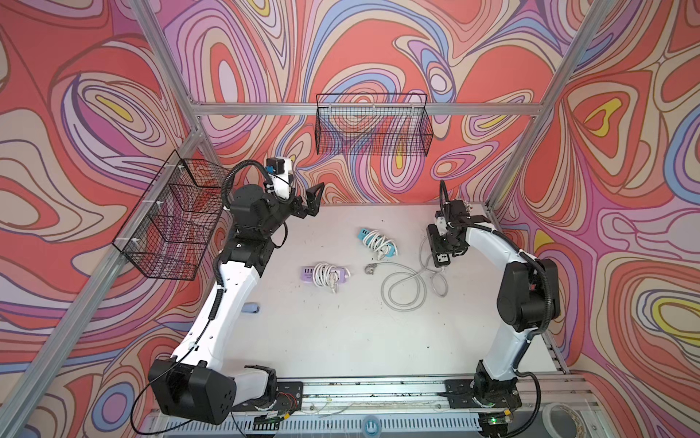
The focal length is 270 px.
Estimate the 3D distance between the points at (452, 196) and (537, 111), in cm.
44.7
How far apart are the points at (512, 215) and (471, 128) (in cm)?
40.3
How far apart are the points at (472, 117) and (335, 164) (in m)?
0.540
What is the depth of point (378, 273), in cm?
100.0
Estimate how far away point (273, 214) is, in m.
0.581
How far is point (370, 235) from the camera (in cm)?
102.2
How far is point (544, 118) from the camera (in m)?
0.924
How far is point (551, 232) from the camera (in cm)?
88.5
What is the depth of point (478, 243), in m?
0.652
